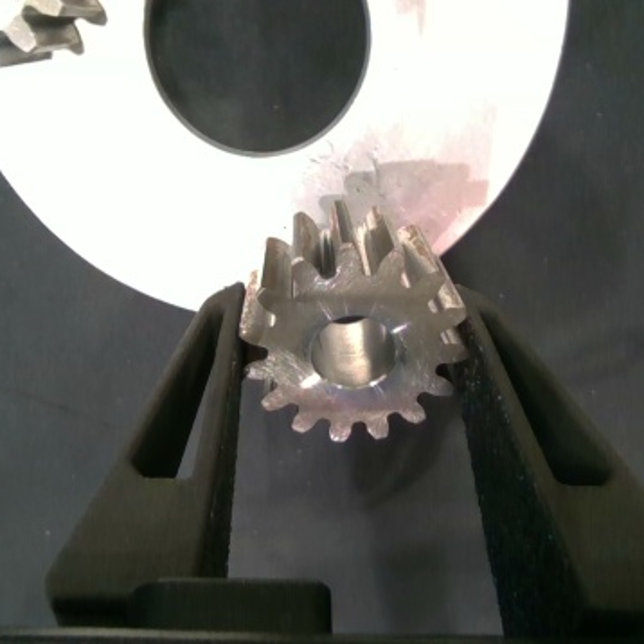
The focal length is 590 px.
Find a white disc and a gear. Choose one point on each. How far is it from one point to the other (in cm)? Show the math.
White disc: pixel (166, 205), depth ~ 14.6 cm
Gear: pixel (355, 306), depth ~ 9.8 cm
Difference across the image ~ 5.0 cm
Depth difference = 14.6 - 9.8 = 4.8 cm
Distance = sqrt(difference across the image**2 + depth difference**2) = sqrt(5.0**2 + 4.8**2) = 6.9 cm
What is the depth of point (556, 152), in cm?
14.8
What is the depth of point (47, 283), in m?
0.160
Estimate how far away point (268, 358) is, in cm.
10.4
